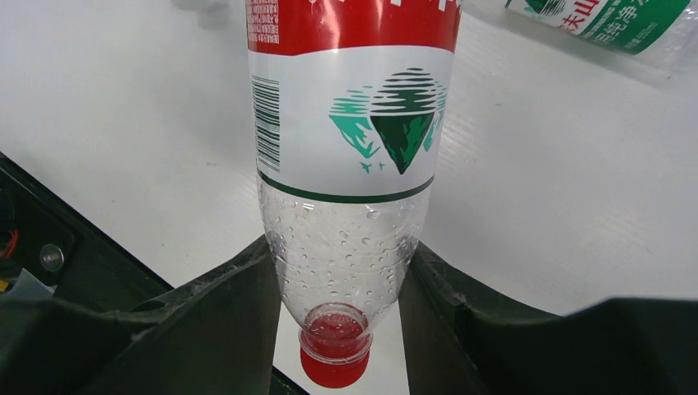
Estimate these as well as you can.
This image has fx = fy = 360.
1. Figure out whether pixel (517, 286) or pixel (331, 326) is nearer the camera.
Pixel (331, 326).
2. What's the depth of pixel (89, 159) in this frame, in cm?
36.4 cm.
3. For the log: distance between pixel (21, 197) and pixel (331, 326), in cm?
43.0 cm.
4. Tell me the depth offset from pixel (347, 287) to pixel (107, 52). Use cm.
23.8 cm.
5. Less than 17 cm from the camera: is that where pixel (21, 197) is?
No.
6. How far back from the lens is pixel (307, 148), in cm?
9.4 cm.
